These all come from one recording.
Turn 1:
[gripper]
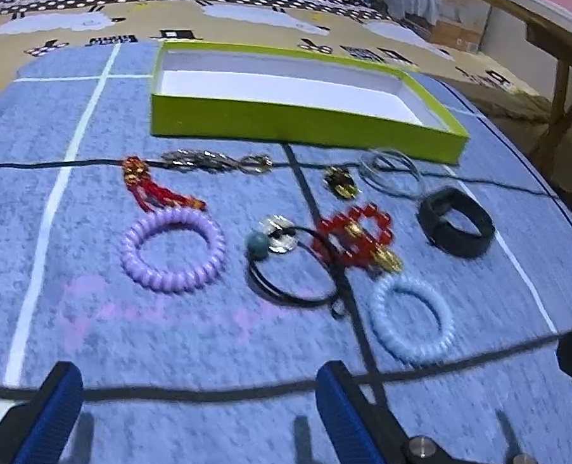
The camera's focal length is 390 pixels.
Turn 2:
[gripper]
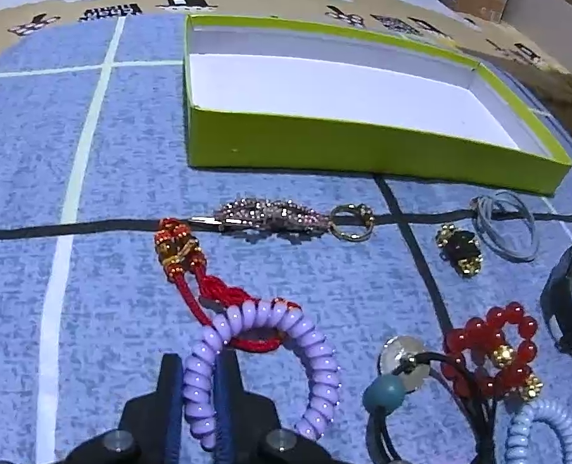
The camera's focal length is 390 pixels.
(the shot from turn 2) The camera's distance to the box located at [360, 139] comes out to 7.5 inches.
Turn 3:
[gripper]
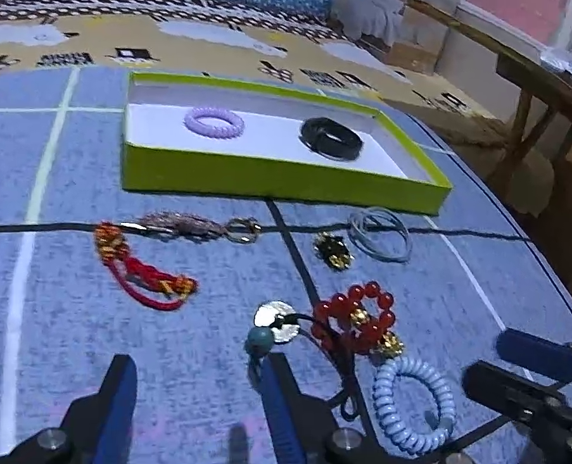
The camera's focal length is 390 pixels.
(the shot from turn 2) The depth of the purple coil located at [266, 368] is 5.0 inches.
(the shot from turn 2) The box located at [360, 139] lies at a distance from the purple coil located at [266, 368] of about 4.7 inches.
